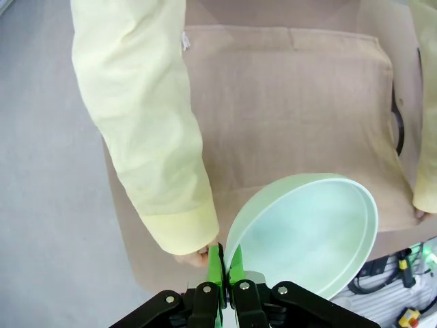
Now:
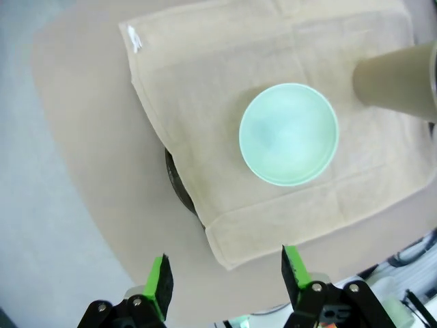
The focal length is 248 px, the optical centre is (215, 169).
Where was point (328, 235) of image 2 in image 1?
hidden
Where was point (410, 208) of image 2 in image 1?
hidden
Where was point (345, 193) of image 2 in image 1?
hidden
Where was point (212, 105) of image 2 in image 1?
[227, 99]
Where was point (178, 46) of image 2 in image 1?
[213, 53]
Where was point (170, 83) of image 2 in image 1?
[201, 76]
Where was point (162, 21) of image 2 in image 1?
[206, 33]
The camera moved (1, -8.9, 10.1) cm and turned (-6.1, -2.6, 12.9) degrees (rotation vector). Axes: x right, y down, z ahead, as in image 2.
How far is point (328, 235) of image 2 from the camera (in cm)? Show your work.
Same point in image 1: hidden, so can't triangulate
Depth by eye ~ 38.8 cm
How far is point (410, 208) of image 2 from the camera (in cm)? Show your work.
Same point in image 1: hidden, so can't triangulate
Depth by eye ~ 39.7 cm
